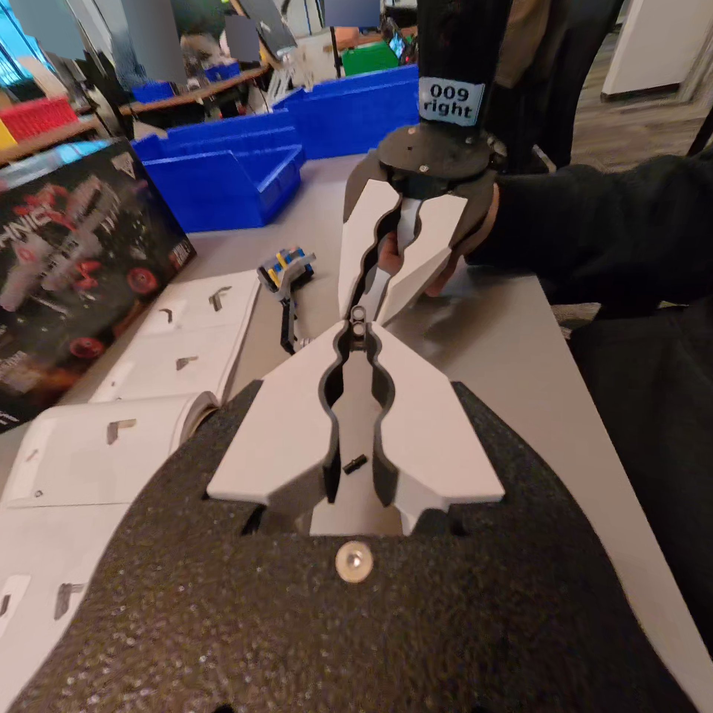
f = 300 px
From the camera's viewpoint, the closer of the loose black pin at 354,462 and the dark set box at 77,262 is the loose black pin.
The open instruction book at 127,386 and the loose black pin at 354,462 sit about 221 mm from each other.
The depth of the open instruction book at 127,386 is 267 mm.
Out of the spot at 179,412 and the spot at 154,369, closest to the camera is the spot at 179,412.
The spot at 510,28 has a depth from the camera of 703 mm.
